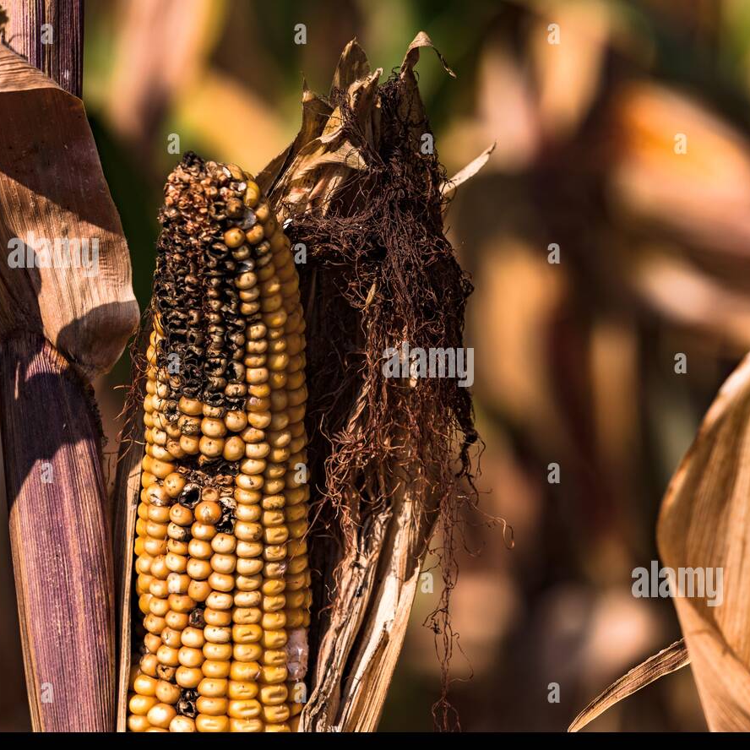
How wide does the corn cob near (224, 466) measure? 0.041 m
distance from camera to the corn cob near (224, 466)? 0.350 m
